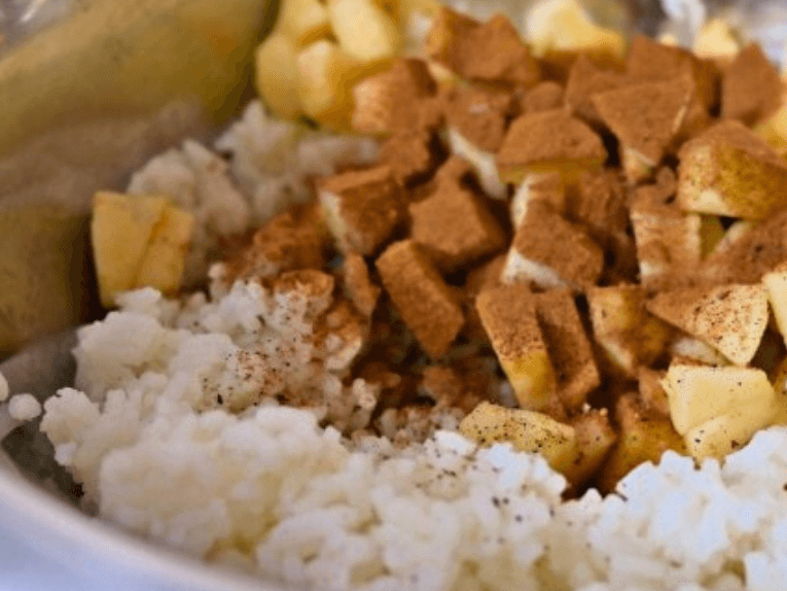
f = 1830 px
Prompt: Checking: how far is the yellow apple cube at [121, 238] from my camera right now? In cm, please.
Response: roughly 27.4 cm

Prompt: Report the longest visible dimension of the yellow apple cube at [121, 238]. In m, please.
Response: roughly 0.017 m

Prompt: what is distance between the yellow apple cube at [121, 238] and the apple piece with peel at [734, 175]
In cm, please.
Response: roughly 9.1 cm

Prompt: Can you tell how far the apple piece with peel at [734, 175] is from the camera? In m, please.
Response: roughly 0.265 m

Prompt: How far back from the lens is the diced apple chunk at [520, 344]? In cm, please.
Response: roughly 25.3 cm

